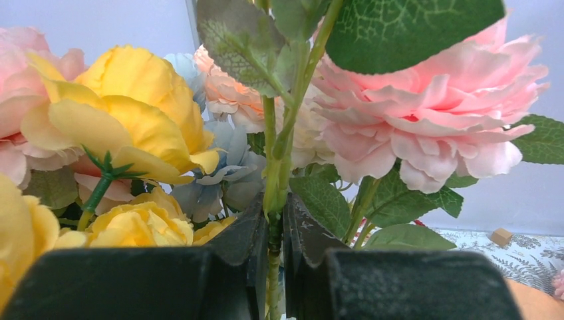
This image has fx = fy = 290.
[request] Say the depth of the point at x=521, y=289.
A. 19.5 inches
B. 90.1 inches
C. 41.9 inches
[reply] A.
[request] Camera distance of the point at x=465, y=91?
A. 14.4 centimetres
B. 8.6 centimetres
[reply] B.
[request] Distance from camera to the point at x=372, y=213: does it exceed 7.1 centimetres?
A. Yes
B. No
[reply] A.
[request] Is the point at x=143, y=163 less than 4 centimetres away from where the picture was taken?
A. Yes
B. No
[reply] B.
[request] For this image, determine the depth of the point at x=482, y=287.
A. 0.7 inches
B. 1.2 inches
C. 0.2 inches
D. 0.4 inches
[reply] B.
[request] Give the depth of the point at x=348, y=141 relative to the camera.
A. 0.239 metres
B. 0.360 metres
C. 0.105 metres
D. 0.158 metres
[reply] C.
